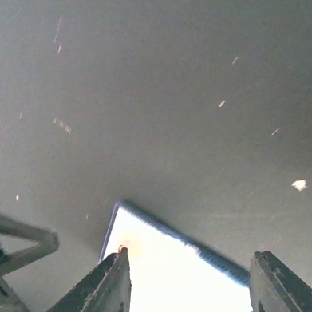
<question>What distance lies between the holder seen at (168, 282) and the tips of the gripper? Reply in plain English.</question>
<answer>The straight-line distance between the gripper tips and the holder seen at (168, 282) is 145 millimeters.</answer>
